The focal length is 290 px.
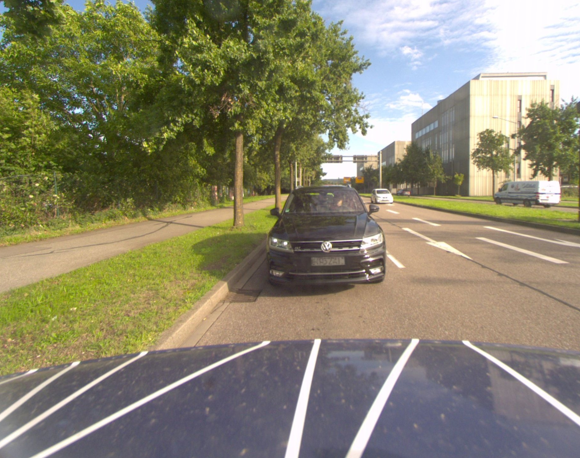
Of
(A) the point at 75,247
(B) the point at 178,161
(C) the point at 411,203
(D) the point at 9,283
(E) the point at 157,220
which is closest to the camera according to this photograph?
(D) the point at 9,283

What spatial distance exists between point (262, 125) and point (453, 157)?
65078 mm

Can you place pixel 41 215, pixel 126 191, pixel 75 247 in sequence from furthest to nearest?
pixel 126 191
pixel 41 215
pixel 75 247

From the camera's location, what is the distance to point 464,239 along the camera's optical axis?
8.62 meters

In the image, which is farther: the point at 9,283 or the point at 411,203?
the point at 411,203

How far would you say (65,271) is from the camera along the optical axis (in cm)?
624

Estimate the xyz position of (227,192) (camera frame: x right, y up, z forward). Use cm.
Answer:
(-670, 411, 3251)

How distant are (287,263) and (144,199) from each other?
39.6ft

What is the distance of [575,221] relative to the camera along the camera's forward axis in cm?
1044

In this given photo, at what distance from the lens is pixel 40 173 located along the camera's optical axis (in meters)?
10.9

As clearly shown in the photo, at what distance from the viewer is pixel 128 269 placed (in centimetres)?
628

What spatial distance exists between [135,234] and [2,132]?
5450 millimetres

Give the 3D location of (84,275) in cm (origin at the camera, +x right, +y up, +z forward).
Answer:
(-383, -83, 601)

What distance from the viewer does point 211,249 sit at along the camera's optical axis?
8.09m

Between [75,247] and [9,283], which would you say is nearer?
[9,283]

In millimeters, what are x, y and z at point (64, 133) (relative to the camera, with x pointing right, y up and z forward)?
(-10028, 4337, 13658)

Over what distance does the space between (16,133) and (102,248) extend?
5.88 m

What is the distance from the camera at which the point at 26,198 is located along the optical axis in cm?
1079

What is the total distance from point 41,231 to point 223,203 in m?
19.1

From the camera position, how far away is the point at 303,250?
13.0 feet

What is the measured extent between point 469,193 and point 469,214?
4915cm

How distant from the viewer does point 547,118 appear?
24.6 meters

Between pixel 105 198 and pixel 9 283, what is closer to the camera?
pixel 9 283
